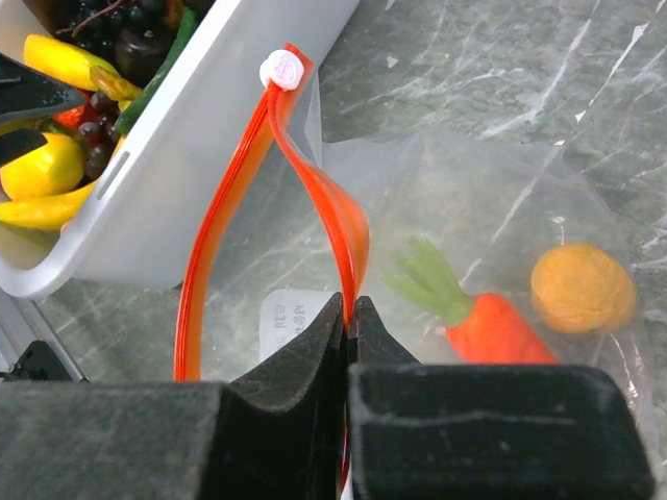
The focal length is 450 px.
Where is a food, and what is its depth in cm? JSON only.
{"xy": [579, 281], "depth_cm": 28.7}
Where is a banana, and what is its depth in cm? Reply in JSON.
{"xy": [46, 213], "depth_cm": 36.2}
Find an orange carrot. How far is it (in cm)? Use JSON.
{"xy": [429, 285], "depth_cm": 35.7}
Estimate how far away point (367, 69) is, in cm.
44.1
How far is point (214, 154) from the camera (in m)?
0.379
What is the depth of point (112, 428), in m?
0.033
